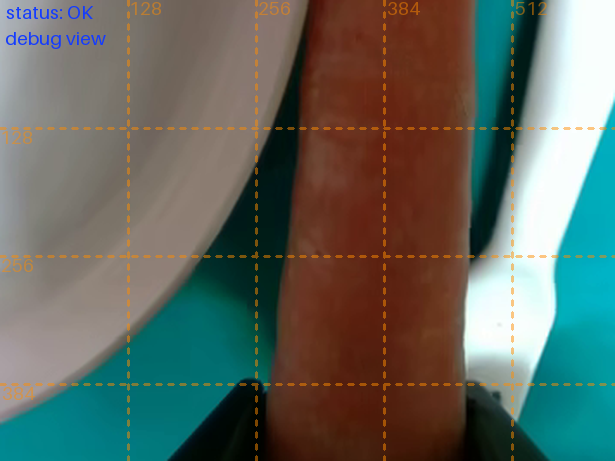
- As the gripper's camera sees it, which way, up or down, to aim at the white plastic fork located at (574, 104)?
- Should be up.
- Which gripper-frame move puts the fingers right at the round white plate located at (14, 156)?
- About 5.7cm left, 3.9cm up and 1.7cm forward.
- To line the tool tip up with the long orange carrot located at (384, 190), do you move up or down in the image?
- Up, in the image.
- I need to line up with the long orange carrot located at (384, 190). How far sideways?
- Should be 0.4cm right.
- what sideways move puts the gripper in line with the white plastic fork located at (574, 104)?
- 3.6cm right or so.
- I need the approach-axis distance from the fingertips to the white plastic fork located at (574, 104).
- 1.8cm ahead.
